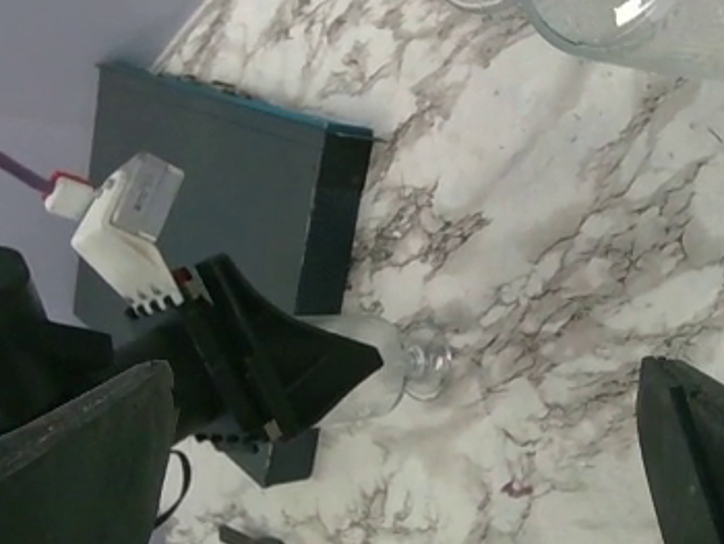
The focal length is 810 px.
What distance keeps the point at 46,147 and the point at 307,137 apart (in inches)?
21.03

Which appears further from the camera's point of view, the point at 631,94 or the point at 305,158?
the point at 305,158

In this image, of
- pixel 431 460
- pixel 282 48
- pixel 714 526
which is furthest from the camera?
pixel 282 48

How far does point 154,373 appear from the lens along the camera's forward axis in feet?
0.466

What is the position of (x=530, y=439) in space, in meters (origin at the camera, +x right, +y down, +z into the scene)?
(0.104, 0.103, 0.490)

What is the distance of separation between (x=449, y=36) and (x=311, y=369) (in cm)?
25.5

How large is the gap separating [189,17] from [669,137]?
58.3 centimetres

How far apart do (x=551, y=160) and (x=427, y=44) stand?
14.4cm

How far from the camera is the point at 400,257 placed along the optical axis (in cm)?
58.7

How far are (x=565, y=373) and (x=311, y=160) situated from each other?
24.6 centimetres

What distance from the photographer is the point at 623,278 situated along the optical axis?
1.438ft

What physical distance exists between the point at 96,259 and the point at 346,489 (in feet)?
1.041

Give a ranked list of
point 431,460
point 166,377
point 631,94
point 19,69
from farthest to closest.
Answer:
point 19,69 → point 431,460 → point 631,94 → point 166,377

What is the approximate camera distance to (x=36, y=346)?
346mm

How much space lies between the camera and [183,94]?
29.88 inches

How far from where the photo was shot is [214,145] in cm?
71.2

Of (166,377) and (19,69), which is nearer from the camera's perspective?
(166,377)

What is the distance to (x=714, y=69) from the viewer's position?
247 millimetres

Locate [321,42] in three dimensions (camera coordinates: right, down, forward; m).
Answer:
(-0.032, -0.187, 0.667)

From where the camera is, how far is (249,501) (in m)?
0.753

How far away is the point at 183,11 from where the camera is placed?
0.847m

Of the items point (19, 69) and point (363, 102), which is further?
point (19, 69)

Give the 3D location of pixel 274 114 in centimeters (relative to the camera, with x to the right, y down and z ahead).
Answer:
(-6.7, -12.2, 63.8)
